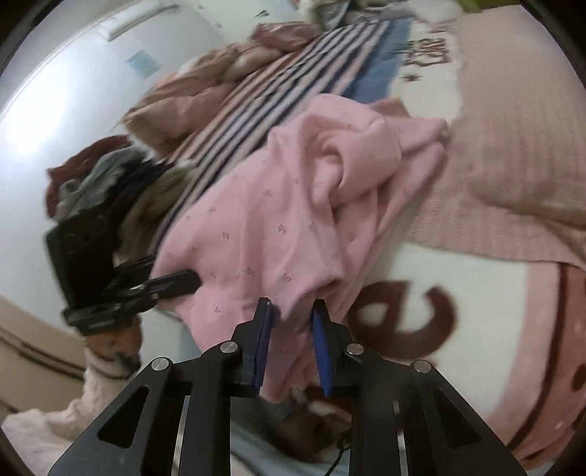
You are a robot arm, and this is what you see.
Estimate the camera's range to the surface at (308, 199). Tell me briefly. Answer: I'd estimate 13.0 cm.
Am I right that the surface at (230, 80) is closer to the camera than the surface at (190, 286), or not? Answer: no
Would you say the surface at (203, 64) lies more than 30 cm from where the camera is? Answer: yes
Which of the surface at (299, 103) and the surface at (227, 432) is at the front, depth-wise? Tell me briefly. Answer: That's the surface at (227, 432).
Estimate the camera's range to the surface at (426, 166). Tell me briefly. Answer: Around 14.6 cm.
